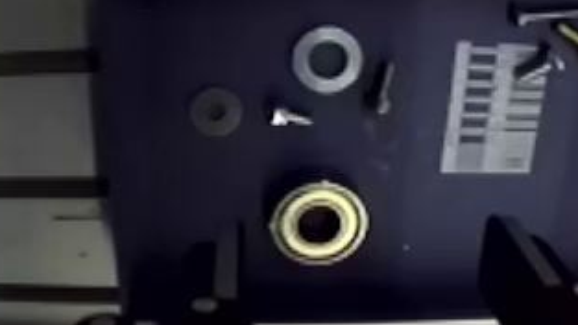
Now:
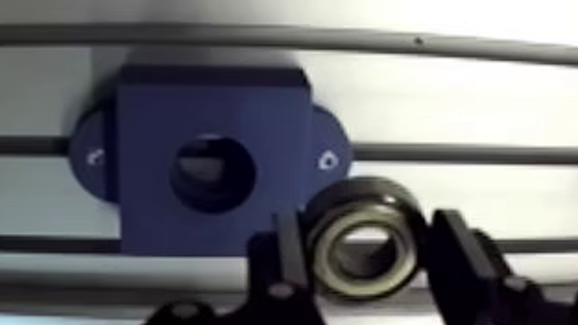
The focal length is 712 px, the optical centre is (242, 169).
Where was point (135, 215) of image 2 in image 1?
out of view
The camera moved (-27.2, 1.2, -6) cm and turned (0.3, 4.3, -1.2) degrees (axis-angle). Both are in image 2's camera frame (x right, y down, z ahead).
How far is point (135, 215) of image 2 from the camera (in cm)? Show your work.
In image 1: out of view, so can't triangulate
Depth by eye ~ 28.8 cm
